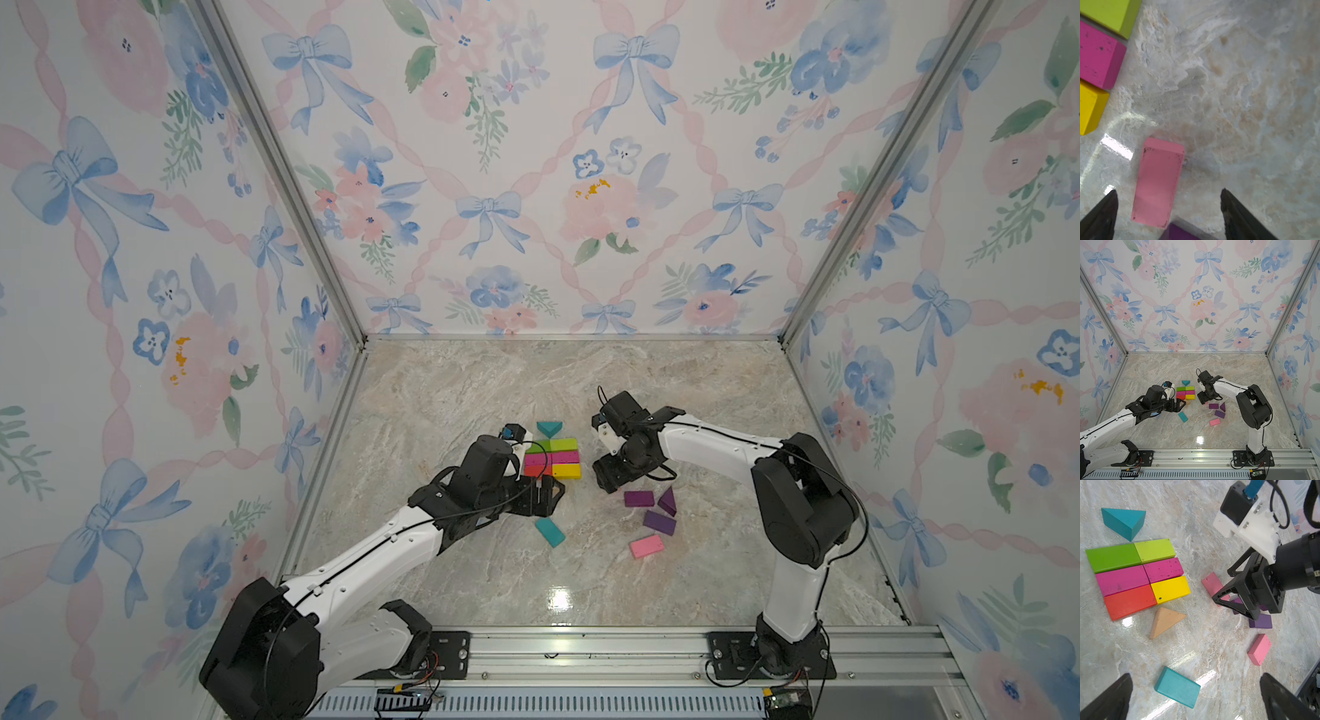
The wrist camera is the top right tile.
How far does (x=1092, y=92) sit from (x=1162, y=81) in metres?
0.045

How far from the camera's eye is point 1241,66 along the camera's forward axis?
0.324 ft

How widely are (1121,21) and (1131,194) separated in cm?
11.9

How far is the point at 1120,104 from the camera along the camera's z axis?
90mm

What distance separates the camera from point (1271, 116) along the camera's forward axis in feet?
0.357

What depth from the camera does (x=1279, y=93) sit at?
10.6 cm

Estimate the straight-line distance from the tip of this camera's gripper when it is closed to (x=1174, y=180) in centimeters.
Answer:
1.1

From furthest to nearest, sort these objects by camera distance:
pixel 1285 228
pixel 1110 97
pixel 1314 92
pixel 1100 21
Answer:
pixel 1285 228, pixel 1314 92, pixel 1110 97, pixel 1100 21

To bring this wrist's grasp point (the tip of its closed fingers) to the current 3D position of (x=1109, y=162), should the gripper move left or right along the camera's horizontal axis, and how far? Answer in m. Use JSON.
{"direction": "left", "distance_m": 0.055}

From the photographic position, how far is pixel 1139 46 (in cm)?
8.5

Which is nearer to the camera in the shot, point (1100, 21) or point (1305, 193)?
point (1100, 21)

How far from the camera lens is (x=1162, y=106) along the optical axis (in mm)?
96

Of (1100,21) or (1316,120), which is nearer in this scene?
(1100,21)

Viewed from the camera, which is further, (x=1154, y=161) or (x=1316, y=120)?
(x=1316, y=120)

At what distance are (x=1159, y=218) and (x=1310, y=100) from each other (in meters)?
0.133

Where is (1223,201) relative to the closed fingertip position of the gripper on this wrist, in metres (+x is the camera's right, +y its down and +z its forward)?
(0.035, 0.001, 0.004)

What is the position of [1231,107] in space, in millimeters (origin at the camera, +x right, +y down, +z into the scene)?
(21, -8, 103)

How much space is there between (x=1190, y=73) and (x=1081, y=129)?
83 mm

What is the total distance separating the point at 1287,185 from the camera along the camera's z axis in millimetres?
123

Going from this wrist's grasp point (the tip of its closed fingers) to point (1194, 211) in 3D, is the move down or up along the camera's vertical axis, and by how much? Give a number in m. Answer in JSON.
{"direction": "down", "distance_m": 0.023}

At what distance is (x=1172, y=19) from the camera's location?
0.086 meters

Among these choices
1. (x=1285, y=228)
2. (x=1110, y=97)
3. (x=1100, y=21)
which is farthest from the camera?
(x=1285, y=228)

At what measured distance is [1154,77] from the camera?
0.298 feet

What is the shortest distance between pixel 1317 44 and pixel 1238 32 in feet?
0.165

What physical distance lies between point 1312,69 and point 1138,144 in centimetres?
13.0

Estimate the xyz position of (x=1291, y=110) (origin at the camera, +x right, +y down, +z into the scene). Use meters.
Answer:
(0.062, -0.006, 0.110)

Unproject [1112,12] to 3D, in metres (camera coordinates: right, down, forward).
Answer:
(-0.048, -0.056, 0.066)
